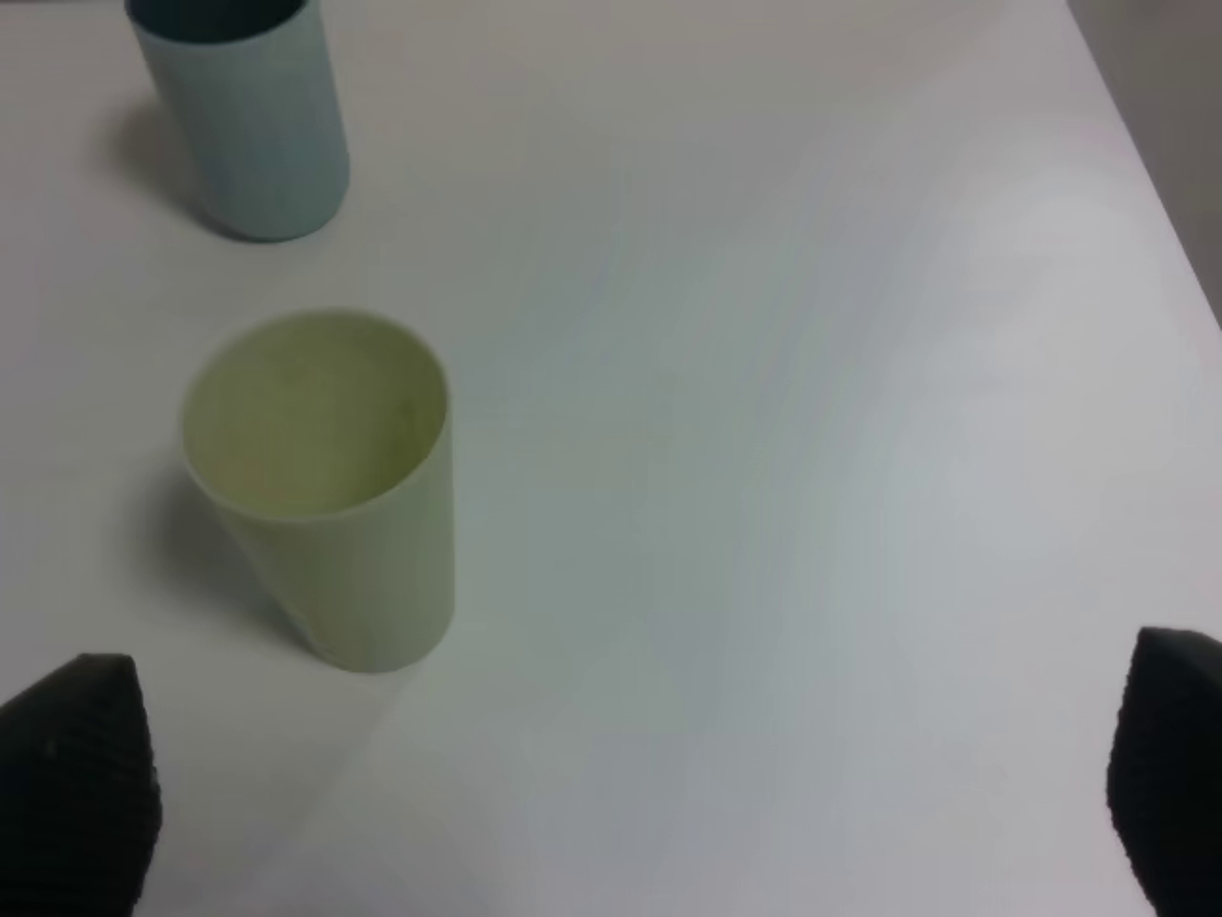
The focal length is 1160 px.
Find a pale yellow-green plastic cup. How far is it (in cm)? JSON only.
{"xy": [316, 421], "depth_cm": 36.7}
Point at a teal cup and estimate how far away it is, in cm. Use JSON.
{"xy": [239, 67], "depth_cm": 42.9}
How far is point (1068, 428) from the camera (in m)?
0.480
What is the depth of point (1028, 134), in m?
0.589
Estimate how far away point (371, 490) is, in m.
0.390
